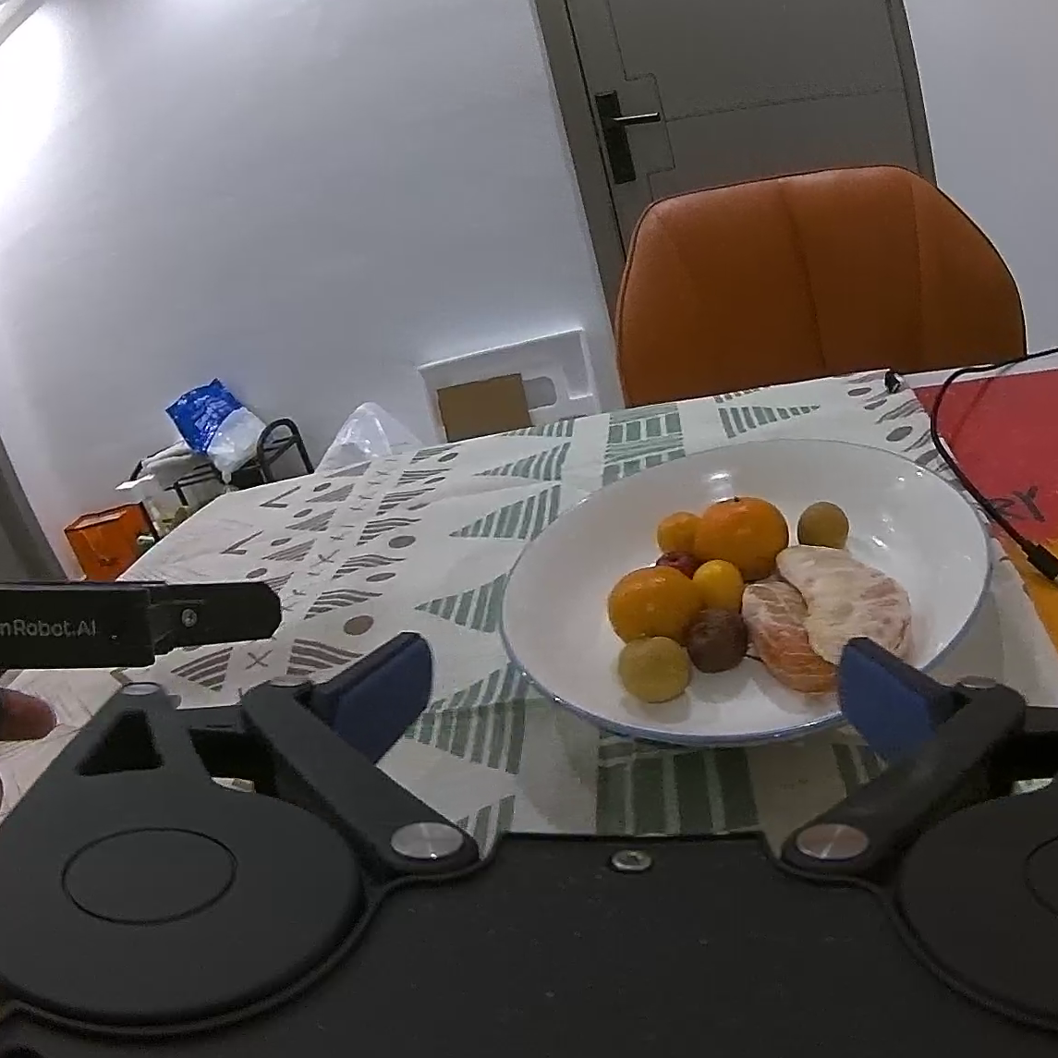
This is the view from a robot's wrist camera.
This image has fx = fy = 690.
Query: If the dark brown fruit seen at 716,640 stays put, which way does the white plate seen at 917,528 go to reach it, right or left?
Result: left
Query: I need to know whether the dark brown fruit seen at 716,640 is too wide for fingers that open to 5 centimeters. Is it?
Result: no
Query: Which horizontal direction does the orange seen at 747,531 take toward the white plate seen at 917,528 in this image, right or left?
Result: right
